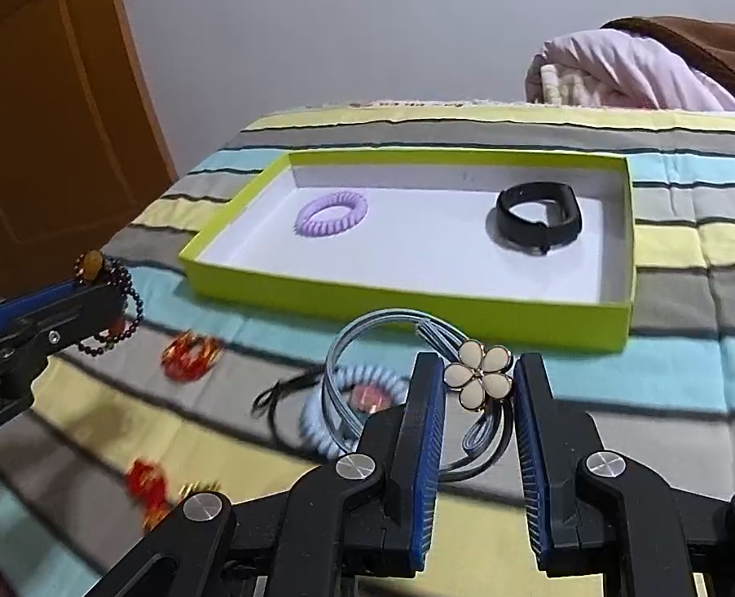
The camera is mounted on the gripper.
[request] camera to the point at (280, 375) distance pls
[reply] 10.7 inches.
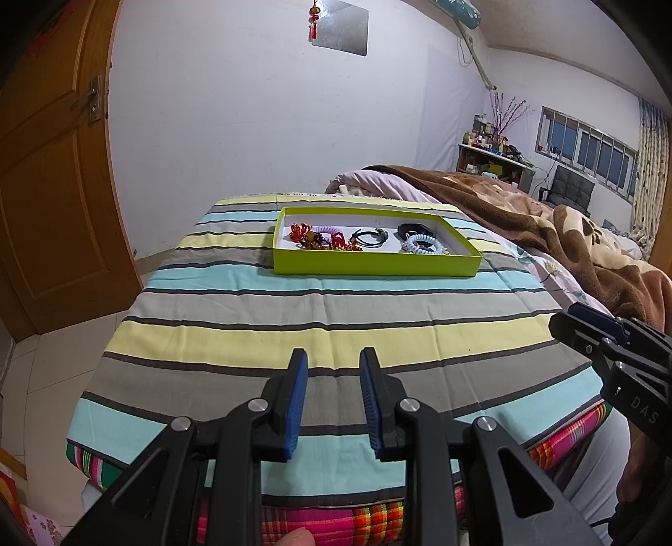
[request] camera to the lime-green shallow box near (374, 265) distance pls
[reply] 11.9 inches.
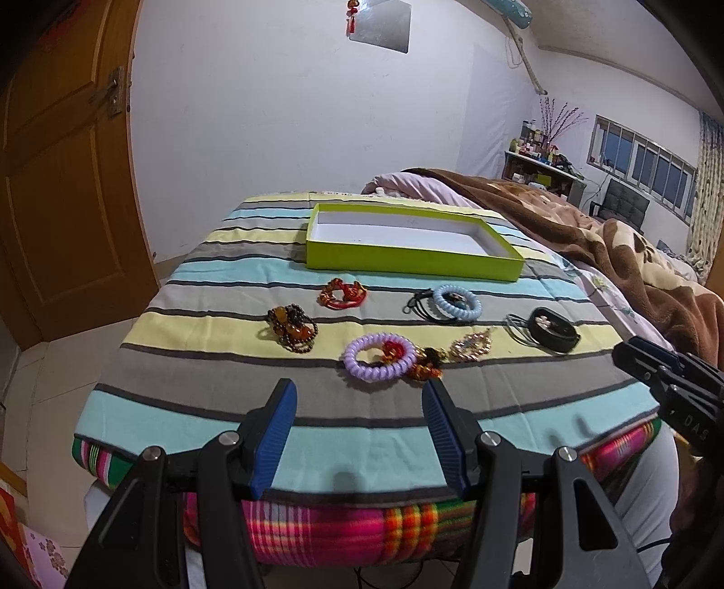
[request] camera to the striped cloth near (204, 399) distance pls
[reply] 6.5 inches.
